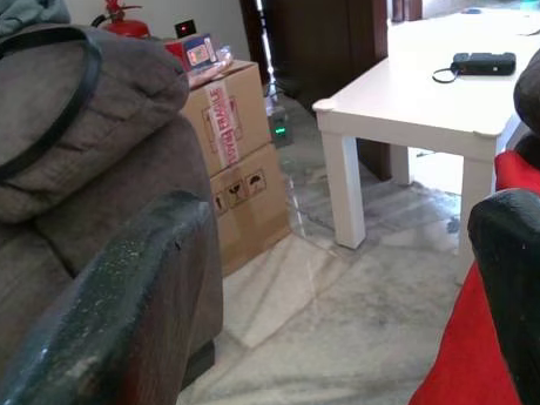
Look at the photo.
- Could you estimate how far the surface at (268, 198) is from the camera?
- ~109.3 centimetres.
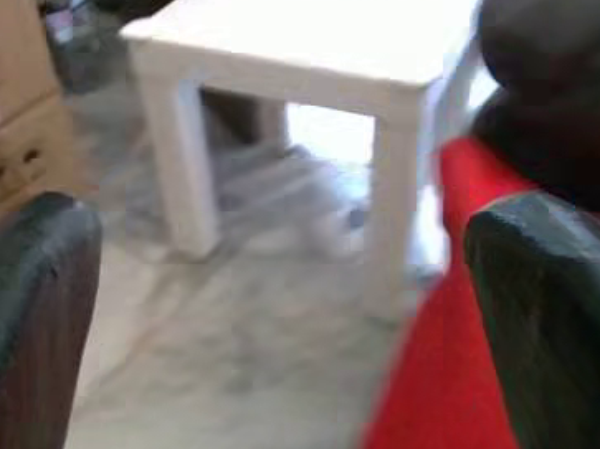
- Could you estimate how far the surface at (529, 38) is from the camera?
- ~28.5 centimetres.
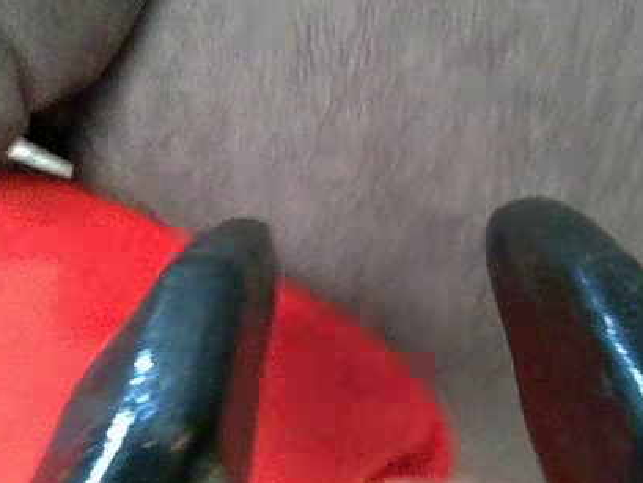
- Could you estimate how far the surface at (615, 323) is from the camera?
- ~6.5 centimetres.
